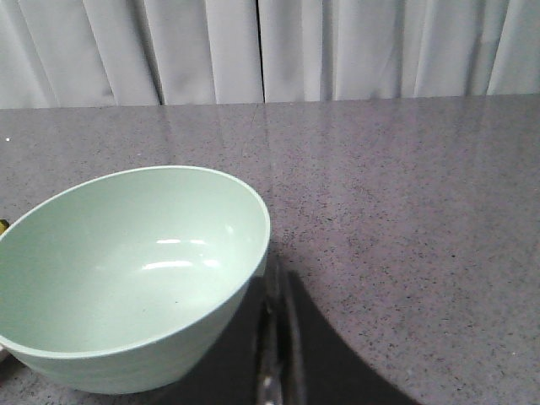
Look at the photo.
do i go right to grab the green bowl @ (126,278)? Reply YES or NO. NO
What is the forward (approach-axis) distance from the jaw tips to the green bowl @ (126,278)? Reply in plain English. 227 millimetres in the pointing direction.
